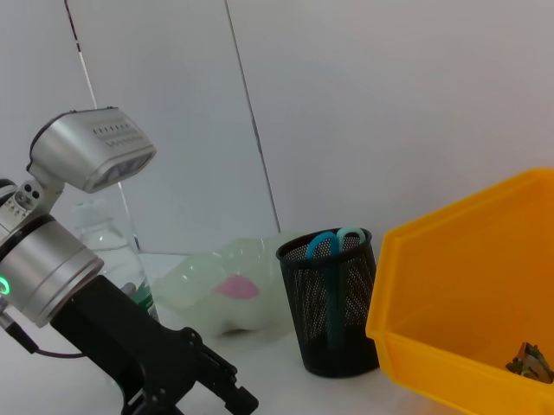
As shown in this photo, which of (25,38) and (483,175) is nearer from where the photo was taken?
(483,175)

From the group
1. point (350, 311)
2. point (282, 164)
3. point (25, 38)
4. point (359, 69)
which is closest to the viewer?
point (350, 311)

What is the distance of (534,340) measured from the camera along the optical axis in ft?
1.36

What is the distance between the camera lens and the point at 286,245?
0.47 meters

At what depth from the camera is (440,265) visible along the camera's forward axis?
38.8cm

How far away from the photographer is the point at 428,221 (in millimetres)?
389

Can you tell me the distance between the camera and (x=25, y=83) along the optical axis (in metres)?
0.90

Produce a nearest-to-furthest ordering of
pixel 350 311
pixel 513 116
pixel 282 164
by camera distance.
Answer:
pixel 350 311, pixel 513 116, pixel 282 164

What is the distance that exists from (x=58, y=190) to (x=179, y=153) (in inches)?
20.37

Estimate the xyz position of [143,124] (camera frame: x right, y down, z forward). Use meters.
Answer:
(-0.241, -0.145, 0.910)

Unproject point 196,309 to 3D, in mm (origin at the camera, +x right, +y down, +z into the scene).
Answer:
(-88, 103, 533)

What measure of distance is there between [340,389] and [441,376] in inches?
4.60

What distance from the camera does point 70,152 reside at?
33.1 cm

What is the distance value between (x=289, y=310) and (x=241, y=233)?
28.4cm

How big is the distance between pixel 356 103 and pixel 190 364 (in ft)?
1.23

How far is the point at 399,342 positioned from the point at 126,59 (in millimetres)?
717

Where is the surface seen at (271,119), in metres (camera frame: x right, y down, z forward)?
(-0.015, -0.120, 0.706)

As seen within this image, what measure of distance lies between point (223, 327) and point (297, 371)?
122 mm

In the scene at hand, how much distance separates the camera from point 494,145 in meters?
0.52

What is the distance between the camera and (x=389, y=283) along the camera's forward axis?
0.37 meters

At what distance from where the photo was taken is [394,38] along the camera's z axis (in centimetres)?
55.3

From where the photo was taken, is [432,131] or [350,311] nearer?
[350,311]
